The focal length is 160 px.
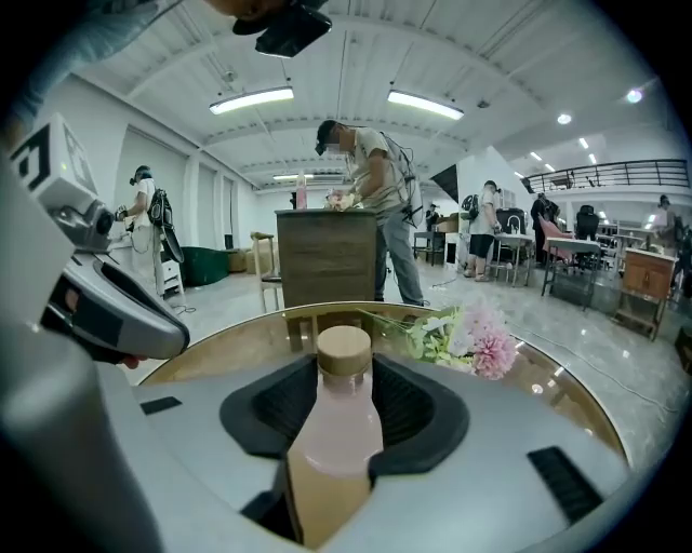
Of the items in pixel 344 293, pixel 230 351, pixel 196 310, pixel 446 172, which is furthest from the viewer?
pixel 446 172

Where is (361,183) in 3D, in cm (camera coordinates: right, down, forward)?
(12.6, -63.8, 106.3)

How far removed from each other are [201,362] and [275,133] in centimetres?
370.7

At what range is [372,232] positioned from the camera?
0.762 m

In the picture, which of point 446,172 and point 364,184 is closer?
point 364,184

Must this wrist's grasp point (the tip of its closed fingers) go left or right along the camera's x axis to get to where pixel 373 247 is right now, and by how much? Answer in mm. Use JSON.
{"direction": "right", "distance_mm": 151}

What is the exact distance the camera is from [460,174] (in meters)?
3.045

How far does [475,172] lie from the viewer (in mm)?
2583

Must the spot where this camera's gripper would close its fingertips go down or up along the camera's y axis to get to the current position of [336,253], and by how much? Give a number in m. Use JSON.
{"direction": "up", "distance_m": 0.147}

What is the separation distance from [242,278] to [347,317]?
9.814ft

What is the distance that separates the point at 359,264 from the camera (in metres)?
0.786

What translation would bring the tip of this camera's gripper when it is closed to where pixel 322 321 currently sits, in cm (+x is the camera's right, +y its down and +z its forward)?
(-4.7, 6.9, 29.7)

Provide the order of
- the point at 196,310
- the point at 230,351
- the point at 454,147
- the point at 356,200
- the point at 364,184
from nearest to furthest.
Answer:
the point at 230,351 < the point at 356,200 < the point at 364,184 < the point at 196,310 < the point at 454,147

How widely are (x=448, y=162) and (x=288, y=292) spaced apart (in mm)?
4727

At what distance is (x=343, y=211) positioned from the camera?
2.187 feet

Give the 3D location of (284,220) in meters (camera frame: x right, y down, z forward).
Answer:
(-0.265, -0.237, 0.693)

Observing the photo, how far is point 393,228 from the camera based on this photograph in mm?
1049

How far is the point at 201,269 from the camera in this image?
214.8 cm

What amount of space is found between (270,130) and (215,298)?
9.553 feet

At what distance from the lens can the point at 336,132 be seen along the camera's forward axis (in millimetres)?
936

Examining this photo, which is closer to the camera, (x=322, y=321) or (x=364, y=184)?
(x=322, y=321)

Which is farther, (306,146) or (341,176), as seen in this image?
(341,176)

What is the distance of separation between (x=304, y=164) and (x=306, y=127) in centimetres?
161.4

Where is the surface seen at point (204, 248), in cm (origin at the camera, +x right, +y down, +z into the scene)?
(-221.0, -38.8, 212.4)

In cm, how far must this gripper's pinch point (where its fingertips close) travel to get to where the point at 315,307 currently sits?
30.4

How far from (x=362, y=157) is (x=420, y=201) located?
0.517 metres

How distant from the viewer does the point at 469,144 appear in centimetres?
238.1
